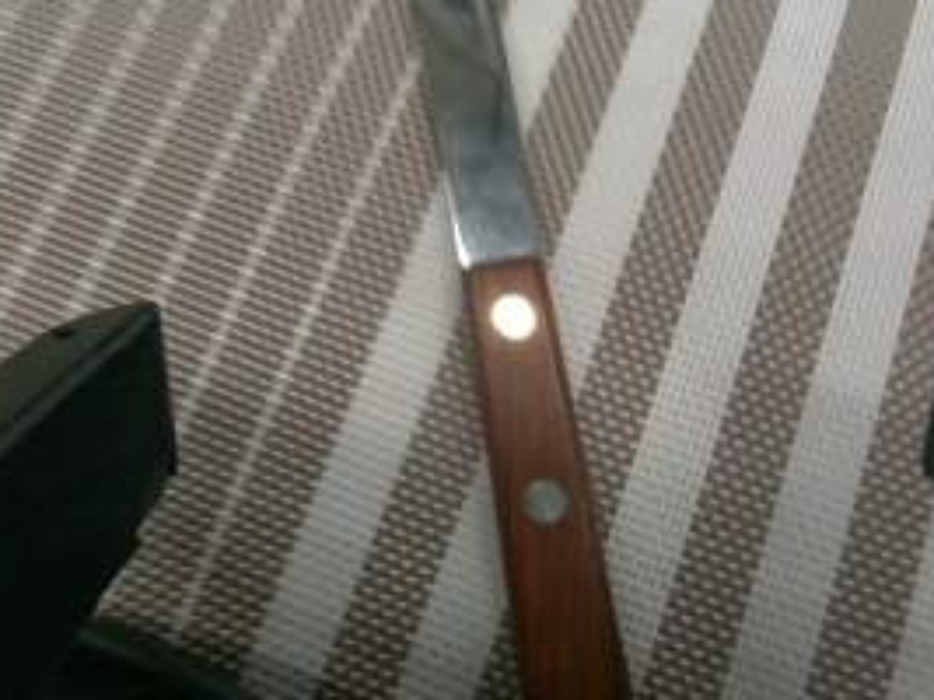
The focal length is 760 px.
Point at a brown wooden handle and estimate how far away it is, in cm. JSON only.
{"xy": [571, 656], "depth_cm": 10.2}
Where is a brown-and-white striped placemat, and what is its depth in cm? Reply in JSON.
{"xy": [82, 113], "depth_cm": 13.4}
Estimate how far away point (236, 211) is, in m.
0.128
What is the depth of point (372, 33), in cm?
13.5
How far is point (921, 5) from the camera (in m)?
0.133
